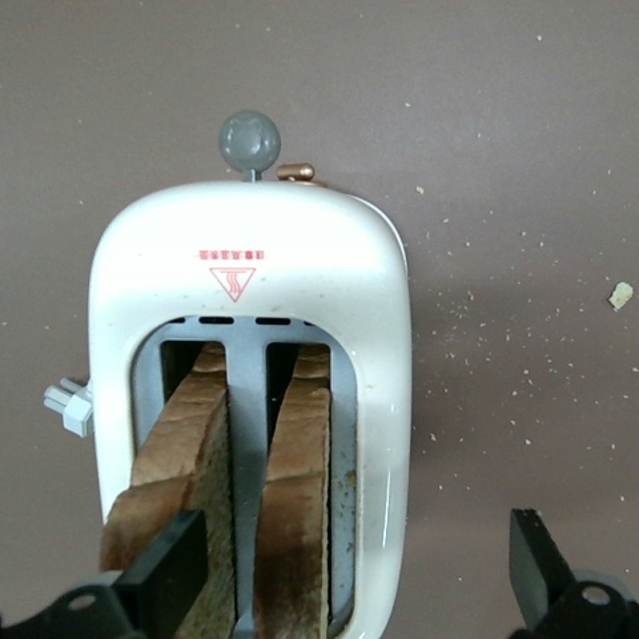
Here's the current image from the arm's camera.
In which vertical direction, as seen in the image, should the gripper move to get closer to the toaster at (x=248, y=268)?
Up
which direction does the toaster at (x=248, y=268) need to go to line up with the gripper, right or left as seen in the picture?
Right
